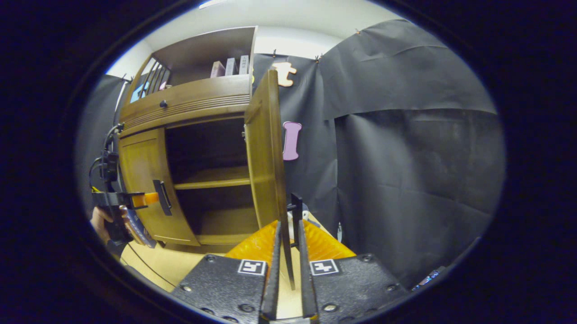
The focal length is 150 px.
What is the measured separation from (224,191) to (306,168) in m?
0.644

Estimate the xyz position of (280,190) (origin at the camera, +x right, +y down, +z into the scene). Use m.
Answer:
(-0.009, 0.029, 0.141)

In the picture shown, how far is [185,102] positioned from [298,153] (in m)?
0.878

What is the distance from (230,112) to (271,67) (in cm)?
94.7

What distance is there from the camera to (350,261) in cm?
6.2

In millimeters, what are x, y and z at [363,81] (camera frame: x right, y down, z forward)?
(397, -511, 578)

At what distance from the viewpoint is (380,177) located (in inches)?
22.77

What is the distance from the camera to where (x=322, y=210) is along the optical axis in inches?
46.43

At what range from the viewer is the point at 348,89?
69.9 centimetres

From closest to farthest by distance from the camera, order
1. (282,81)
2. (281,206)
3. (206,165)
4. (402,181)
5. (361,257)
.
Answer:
(361,257), (281,206), (402,181), (206,165), (282,81)

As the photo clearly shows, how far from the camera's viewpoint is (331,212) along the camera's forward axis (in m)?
1.137

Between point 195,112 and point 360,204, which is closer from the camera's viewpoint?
point 195,112

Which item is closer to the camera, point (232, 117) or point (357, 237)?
point (232, 117)

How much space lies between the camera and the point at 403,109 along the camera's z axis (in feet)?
1.373

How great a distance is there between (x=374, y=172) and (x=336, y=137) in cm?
46.9

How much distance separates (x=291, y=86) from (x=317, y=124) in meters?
0.413

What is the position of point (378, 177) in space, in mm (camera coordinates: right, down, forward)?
(422, 65, 586)

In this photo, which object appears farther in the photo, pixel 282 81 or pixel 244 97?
pixel 282 81

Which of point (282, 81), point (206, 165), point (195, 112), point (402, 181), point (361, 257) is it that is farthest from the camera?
point (282, 81)

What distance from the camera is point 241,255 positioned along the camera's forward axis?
7.9 cm

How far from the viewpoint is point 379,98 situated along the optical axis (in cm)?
51.6

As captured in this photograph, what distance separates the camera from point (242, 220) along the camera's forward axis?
654 mm

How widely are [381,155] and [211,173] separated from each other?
2.456ft
